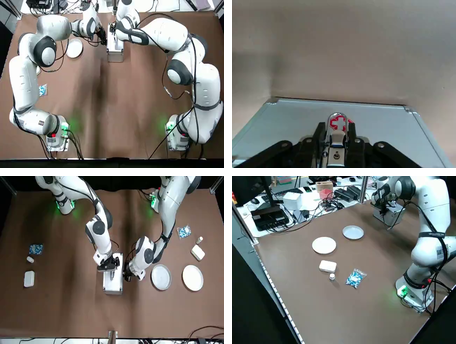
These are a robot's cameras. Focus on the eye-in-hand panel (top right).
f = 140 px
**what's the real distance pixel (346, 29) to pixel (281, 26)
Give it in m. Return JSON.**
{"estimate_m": 0.084}

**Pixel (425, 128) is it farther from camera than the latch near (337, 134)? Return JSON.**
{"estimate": true}

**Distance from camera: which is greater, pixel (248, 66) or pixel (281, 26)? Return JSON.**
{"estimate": "pixel (248, 66)"}

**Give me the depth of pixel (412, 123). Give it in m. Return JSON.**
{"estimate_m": 0.189}

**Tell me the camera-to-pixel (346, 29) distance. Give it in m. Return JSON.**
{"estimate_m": 0.174}

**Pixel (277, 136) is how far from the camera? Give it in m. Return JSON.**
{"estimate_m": 0.159}

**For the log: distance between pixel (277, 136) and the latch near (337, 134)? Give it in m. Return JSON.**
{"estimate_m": 0.071}

